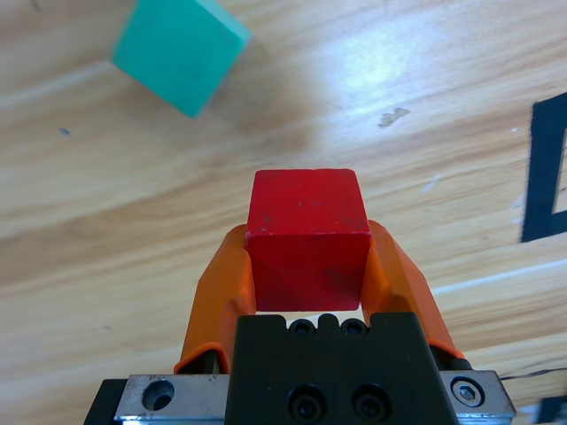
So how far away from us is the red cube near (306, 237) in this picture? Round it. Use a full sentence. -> The depth at the red cube near (306, 237) is 4 inches.
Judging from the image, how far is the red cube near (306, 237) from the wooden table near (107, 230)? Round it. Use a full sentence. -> The real-world distance between the red cube near (306, 237) and the wooden table near (107, 230) is approximately 7 inches.
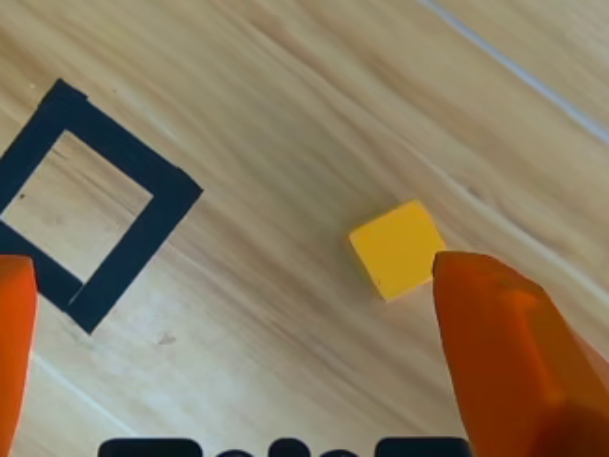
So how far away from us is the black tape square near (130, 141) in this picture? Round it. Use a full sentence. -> The depth at the black tape square near (130, 141) is 16 inches.
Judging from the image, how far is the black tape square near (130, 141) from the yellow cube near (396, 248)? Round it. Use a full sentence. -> The real-world distance between the black tape square near (130, 141) and the yellow cube near (396, 248) is approximately 6 inches.
